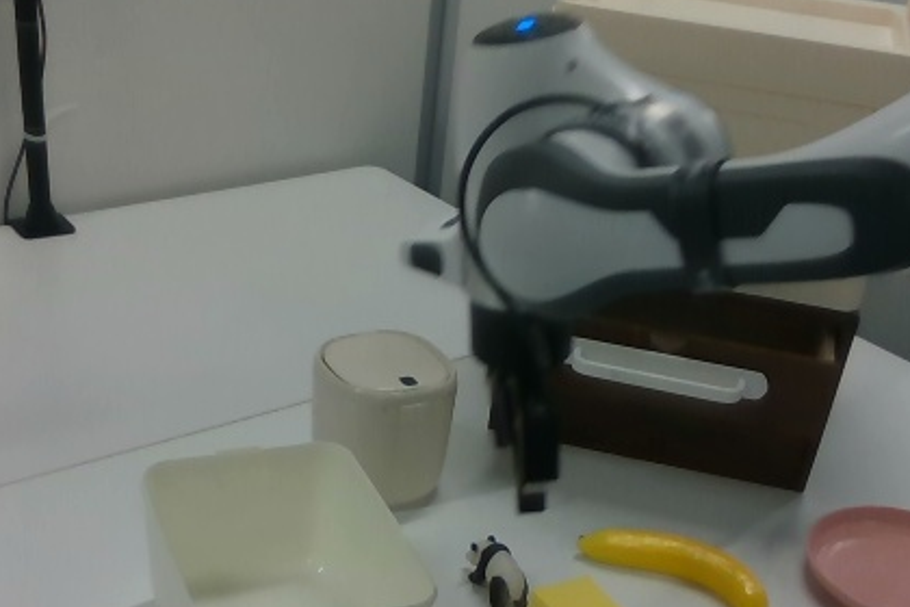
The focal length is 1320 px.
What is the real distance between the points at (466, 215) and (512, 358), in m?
0.106
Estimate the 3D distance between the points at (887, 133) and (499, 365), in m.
0.345
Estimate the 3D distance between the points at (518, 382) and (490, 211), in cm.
20.7
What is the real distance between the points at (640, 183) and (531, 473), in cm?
28.5
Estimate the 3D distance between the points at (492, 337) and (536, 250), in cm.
18.8
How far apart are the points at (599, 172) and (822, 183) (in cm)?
12.5
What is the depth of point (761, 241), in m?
0.666
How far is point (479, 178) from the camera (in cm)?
84.3
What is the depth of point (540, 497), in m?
0.968
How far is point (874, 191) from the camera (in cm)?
62.9
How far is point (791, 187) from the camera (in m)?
0.647
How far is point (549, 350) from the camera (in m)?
0.918
